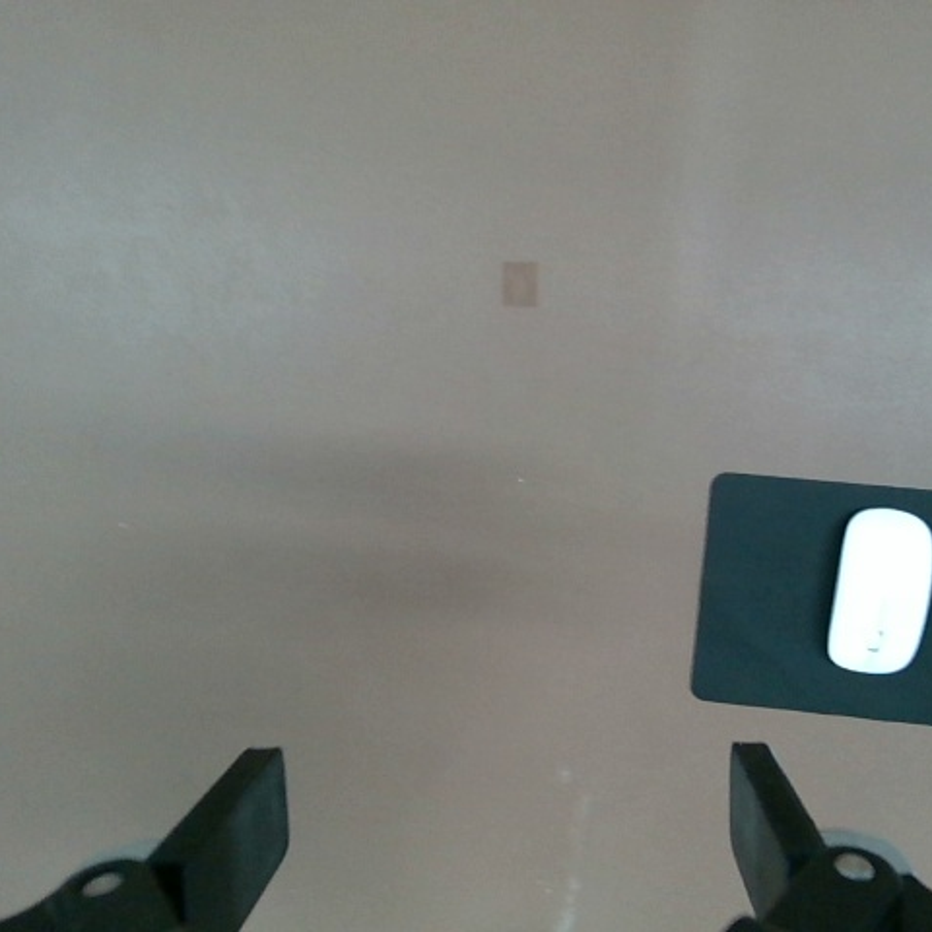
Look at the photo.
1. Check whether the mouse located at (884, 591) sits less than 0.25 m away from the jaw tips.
Nope.
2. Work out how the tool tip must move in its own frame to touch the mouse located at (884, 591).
Right: 0.228 m, down: 0.046 m, forward: 0.337 m.
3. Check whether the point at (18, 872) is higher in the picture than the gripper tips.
Nope.
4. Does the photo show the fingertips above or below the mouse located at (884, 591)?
Below.
